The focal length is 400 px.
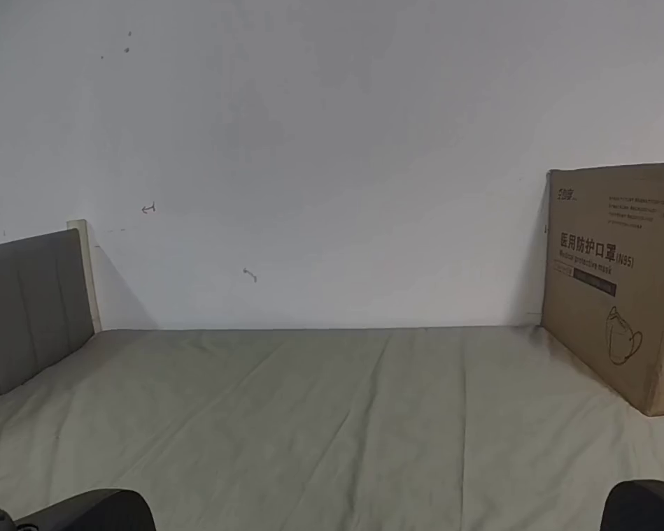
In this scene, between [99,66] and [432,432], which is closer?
[432,432]

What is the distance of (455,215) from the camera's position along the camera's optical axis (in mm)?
1144

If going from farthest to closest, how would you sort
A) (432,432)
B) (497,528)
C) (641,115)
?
(641,115) → (432,432) → (497,528)

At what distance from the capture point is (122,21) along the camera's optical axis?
1.099 meters

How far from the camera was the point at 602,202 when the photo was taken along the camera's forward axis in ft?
2.639

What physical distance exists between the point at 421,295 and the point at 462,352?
26.8 cm

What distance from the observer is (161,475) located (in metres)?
0.516

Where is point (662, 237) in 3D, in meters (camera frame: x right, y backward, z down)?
(0.618, -0.579, -0.068)

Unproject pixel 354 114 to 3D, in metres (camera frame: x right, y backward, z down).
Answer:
(0.059, -1.116, -0.441)

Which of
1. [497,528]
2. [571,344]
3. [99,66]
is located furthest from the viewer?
[99,66]

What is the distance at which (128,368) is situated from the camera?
0.923 m

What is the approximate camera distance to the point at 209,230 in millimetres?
1206

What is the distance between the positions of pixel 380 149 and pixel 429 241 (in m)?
0.310

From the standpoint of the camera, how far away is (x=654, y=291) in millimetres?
601

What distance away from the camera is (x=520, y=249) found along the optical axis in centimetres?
114.5

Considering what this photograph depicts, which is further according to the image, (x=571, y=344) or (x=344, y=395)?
(x=571, y=344)

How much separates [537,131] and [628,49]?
0.503m

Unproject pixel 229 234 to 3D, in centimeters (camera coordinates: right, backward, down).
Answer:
(-31.4, -120.3, -9.8)

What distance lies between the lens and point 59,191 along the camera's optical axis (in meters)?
1.212

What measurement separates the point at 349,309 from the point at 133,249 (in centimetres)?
74.1

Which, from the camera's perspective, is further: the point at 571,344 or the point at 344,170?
the point at 344,170

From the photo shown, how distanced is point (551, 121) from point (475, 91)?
25.7 cm

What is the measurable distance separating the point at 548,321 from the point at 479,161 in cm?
54.1
